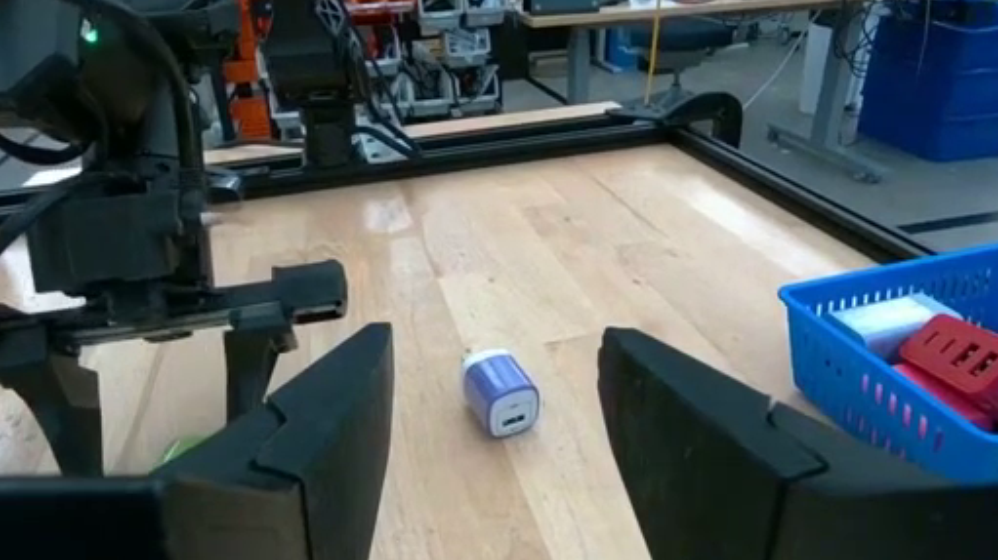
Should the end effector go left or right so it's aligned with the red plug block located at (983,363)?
right
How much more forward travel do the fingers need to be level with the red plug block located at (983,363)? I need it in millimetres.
127 millimetres
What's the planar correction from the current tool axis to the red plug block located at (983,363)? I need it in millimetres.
right 215 millimetres, then down 83 millimetres
